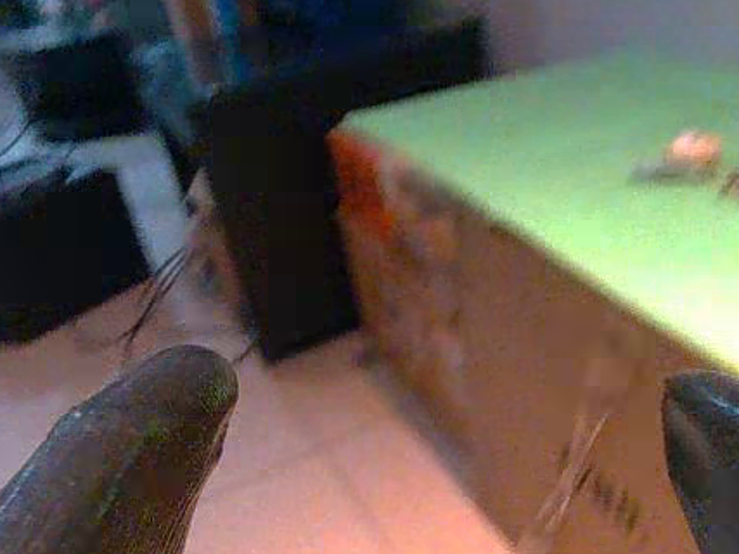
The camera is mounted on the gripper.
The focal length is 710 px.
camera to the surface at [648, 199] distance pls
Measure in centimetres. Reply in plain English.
The estimated depth of the surface at [648, 199] from the camera is 58.6 centimetres.

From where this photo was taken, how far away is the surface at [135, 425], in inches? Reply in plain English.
The estimated depth of the surface at [135, 425] from the camera is 2.9 inches.

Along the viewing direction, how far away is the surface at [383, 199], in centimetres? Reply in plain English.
Looking through the camera, the surface at [383, 199] is about 97.4 centimetres away.

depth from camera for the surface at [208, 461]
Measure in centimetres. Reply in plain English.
The estimated depth of the surface at [208, 461] from the camera is 9.4 centimetres.

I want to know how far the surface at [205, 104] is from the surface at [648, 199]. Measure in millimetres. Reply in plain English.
The straight-line distance between the surface at [205, 104] and the surface at [648, 199] is 676 millimetres.

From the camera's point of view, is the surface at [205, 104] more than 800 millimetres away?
yes

